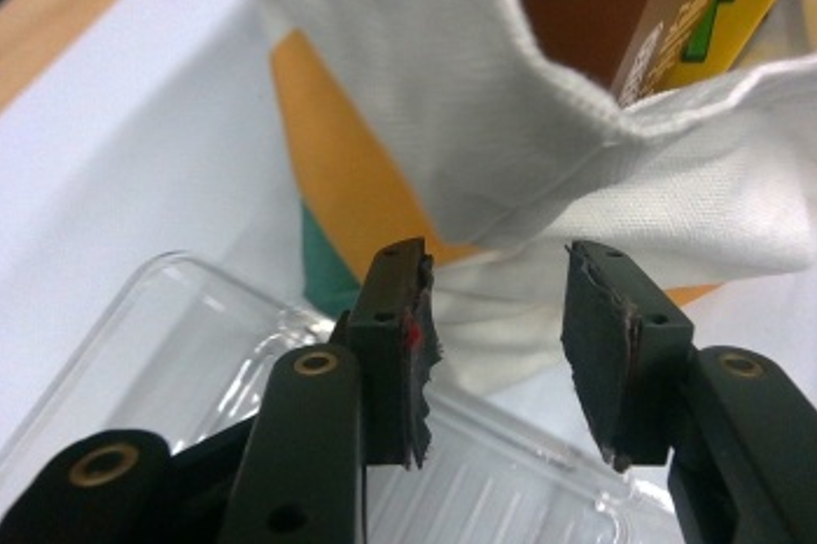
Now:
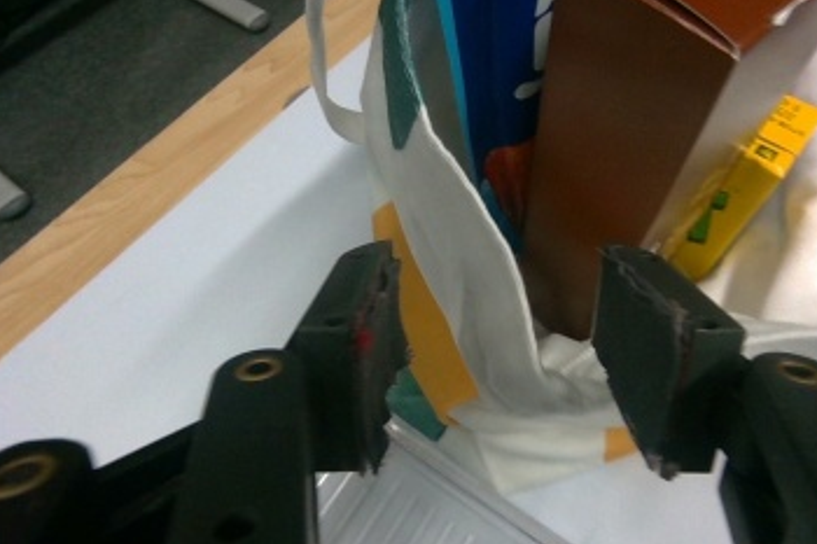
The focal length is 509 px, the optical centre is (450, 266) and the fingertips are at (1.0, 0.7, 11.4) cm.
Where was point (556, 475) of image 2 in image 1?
[534, 367]
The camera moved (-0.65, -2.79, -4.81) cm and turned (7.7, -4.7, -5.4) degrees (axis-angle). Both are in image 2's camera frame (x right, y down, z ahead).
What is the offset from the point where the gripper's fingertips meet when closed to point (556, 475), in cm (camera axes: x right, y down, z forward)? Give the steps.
Same point in image 1: (534, 367)
Lens distortion: small
With the camera's turn undone = (534, 367) rotated by (-7.7, 4.7, 5.4) degrees = (568, 453)
Parallax in y = 453 − 475 = -22 px
Pixels from centre = 453 − 266 = 187 px
Depth = (focal length × move down − pixels from centre × move ahead) / parallax = (509 × (-2.79) − 187 × (-4.81)) / (-22) = (-1420.11 − (-899.47)) / (-22) = -520.64 / (-22) = 23.7 cm
Right of the camera = (x − centre x) × depth / focal length = (556 − 450) × 23.7 / 509 = 4.9 cm
Down from the camera = (y − centre y) × depth / focal length = (475 − 266) × 23.7 / 509 = 9.7 cm
Offset = (right, down, depth) − fingertips = (4.9, 9.7, 23.7) − (1.0, 0.7, 11.4) = (3.9, 9.0, 12.3) cm
Between the fingers? no
